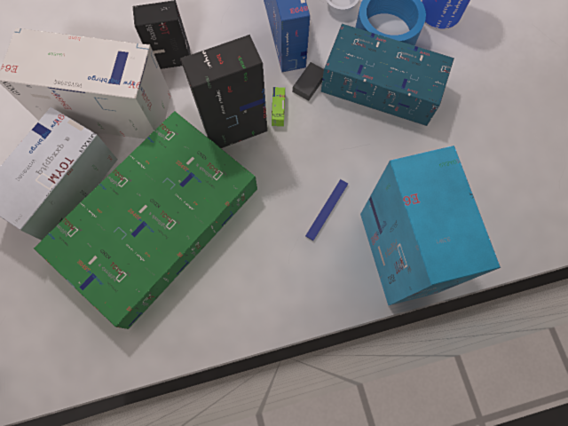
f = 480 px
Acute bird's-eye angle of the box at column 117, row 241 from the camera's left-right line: 50°
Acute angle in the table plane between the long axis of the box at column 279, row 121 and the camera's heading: 2°
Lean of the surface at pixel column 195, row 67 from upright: 90°
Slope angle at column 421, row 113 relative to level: 90°
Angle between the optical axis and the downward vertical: 17°
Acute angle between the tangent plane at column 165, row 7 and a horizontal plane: 0°
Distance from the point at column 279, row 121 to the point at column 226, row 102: 12.0 cm
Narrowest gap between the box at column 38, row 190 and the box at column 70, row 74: 0.7 cm
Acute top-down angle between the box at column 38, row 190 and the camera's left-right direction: 58°
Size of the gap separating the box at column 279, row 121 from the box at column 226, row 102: 0.9 cm
